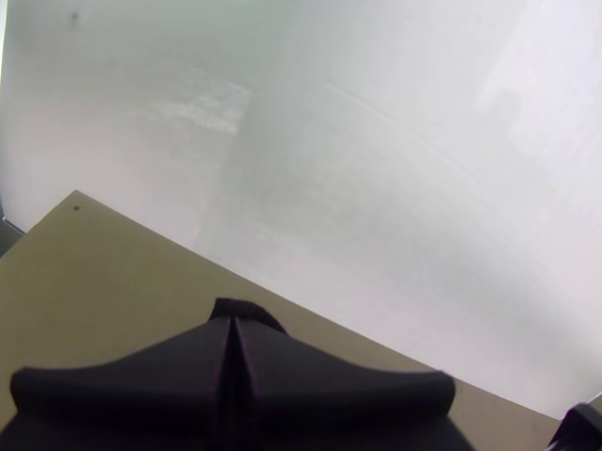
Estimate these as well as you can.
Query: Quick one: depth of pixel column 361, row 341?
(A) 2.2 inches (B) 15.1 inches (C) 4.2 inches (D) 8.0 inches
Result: B
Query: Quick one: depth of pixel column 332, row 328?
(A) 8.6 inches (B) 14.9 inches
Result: B
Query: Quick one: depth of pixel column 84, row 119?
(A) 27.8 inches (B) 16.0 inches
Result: B
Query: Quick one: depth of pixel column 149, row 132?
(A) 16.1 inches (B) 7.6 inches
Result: A
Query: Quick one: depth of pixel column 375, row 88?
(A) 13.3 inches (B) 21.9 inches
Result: A
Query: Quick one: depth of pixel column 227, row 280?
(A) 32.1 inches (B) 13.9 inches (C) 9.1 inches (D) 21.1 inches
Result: B
